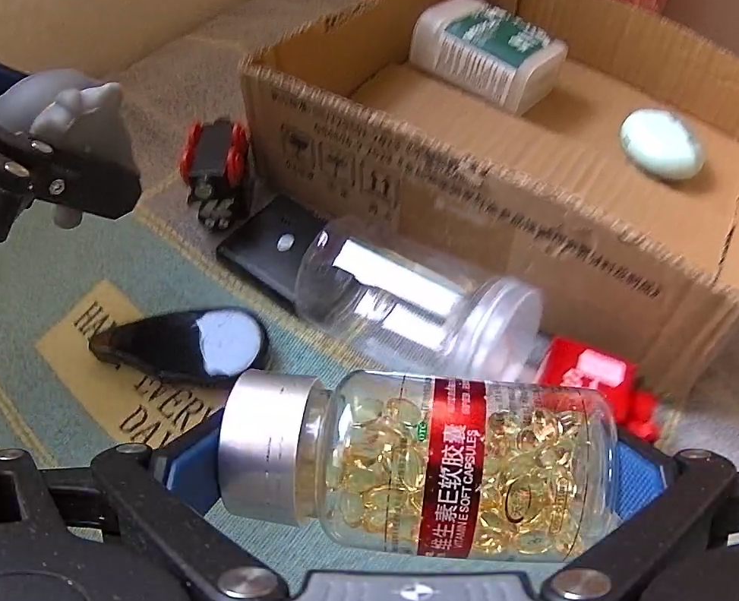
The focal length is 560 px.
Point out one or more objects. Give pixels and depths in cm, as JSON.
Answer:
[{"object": "brown cardboard box", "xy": [512, 216], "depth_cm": 21.2}]

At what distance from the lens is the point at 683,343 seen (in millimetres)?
197

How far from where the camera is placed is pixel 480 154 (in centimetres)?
30.4

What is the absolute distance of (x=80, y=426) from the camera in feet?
0.740

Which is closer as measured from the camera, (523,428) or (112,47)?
(523,428)

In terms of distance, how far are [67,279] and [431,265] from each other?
0.644 feet

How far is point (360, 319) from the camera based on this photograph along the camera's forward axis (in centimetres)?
22.4

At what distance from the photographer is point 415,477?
0.106 metres

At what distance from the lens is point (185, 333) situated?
0.792ft

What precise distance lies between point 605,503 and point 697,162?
266mm

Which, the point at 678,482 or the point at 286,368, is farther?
the point at 286,368

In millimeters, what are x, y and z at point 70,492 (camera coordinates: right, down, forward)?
(-50, 32, 81)

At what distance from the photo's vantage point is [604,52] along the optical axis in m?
0.365

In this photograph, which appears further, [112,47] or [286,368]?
[112,47]

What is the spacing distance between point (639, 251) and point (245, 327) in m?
0.164

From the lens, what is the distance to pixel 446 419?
0.111 m

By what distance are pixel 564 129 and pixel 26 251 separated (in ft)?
1.090

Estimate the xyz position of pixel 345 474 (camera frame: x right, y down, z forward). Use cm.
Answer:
(-0.5, 3.4, 10.9)
